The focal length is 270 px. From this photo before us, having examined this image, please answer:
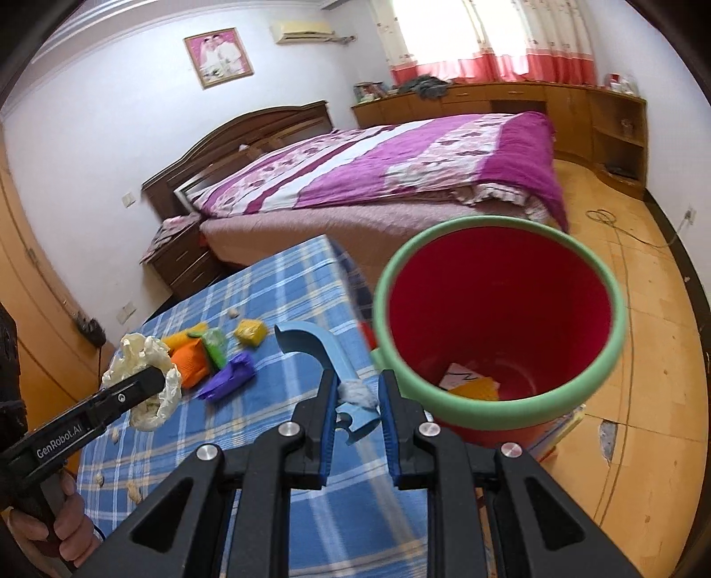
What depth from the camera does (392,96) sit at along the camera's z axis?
7.920 ft

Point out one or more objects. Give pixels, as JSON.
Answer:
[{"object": "cable", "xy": [622, 231]}]

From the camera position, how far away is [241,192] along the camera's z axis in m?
1.554

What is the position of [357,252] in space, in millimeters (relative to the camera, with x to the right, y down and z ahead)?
(2, -176, 842)

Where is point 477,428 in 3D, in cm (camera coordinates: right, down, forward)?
(8.3, 8.2, 16.2)

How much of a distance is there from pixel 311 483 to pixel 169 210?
2223 mm

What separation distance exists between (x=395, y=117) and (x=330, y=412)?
3.392 meters

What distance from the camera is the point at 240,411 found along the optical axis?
0.244 metres

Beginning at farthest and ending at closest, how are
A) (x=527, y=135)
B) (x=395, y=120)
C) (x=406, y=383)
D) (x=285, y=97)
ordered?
1. (x=395, y=120)
2. (x=285, y=97)
3. (x=527, y=135)
4. (x=406, y=383)

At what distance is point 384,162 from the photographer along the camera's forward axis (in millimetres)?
939

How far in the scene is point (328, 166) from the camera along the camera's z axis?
1284 mm

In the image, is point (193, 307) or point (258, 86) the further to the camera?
point (258, 86)

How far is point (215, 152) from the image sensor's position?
173.9 centimetres

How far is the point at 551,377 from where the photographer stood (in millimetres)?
311

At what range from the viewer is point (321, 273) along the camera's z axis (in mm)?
385

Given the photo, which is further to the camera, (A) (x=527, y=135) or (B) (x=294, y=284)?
(A) (x=527, y=135)

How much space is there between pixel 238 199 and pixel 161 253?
617 millimetres

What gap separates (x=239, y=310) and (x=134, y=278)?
1.860 metres
